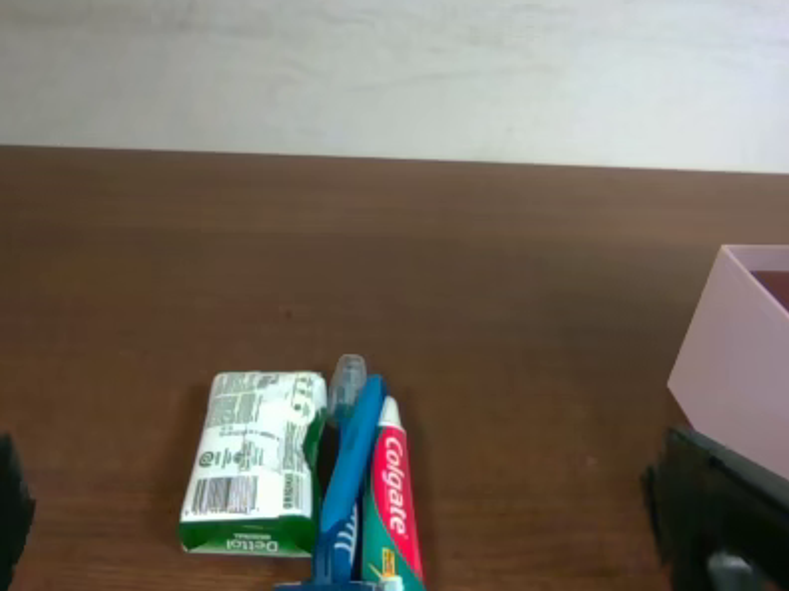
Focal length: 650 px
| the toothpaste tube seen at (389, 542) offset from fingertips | Right 17 millimetres, down 145 millimetres, forward 102 millimetres. |
